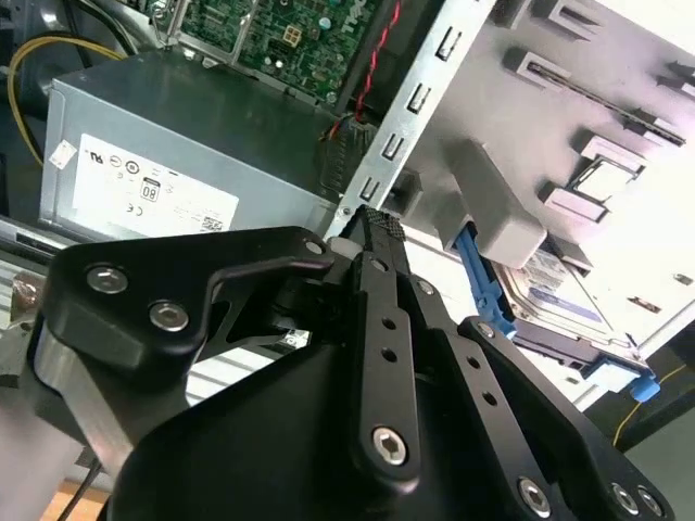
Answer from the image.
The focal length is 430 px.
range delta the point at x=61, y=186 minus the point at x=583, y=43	-9 centimeters
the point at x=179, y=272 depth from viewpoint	8 centimeters
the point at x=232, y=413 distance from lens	7 centimeters
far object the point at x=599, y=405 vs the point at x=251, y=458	The point at x=599, y=405
